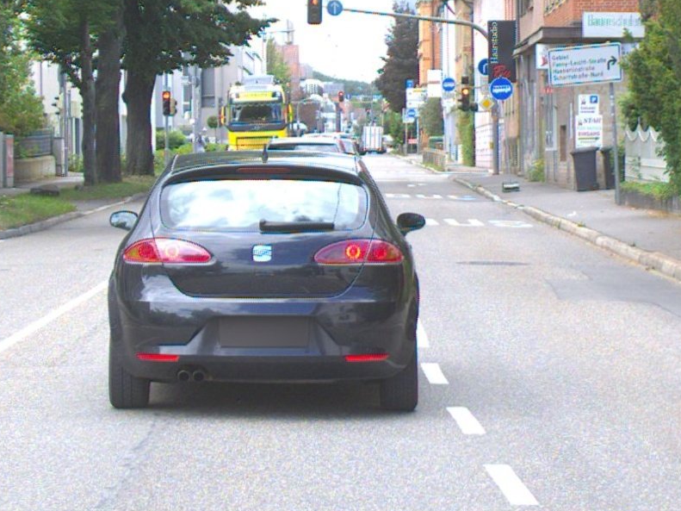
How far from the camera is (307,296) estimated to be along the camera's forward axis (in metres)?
15.4

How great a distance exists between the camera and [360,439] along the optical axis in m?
15.3

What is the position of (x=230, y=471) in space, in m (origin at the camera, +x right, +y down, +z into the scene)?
(-0.51, 0.99, 13.59)

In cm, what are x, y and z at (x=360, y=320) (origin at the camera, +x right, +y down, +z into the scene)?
(10, 33, 1540)

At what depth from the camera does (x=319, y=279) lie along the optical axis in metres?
15.5

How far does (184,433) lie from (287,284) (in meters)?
0.95

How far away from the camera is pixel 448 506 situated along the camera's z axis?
12.5m

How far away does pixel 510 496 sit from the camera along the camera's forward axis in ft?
41.7

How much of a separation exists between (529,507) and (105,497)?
1.79 metres

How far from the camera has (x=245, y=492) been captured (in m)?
12.7

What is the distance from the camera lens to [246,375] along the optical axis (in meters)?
15.4

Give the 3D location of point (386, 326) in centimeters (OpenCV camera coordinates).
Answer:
(24, 37, 1542)

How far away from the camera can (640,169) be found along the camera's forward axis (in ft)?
199

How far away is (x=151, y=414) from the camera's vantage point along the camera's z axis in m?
15.9

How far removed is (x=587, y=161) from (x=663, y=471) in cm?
6306
